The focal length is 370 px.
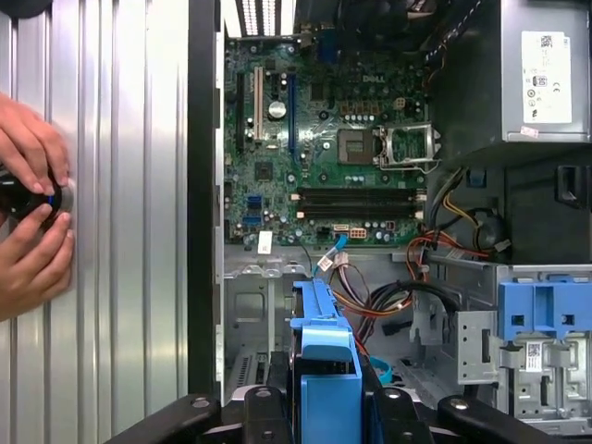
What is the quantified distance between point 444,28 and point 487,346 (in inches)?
13.31

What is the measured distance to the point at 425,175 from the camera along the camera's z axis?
45.0 centimetres

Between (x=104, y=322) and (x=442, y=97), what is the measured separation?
1.587 feet

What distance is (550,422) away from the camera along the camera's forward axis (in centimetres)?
30.2

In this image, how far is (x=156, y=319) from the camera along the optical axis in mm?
449

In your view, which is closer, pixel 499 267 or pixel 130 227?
pixel 499 267

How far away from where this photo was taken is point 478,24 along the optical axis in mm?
342

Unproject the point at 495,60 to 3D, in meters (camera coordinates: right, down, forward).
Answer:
(0.174, -0.145, 0.316)

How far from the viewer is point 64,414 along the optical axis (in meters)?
0.44

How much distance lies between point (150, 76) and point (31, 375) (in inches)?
15.44

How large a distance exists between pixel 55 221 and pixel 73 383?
19.9 centimetres

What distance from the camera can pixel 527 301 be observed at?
0.29m

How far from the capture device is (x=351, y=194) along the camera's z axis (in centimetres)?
44.0

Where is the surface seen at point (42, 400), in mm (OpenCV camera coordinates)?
(-308, 211, 439)

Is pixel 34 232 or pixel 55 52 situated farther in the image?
pixel 55 52

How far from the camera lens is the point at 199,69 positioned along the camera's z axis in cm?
27.9

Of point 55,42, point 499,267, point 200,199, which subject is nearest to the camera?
point 200,199
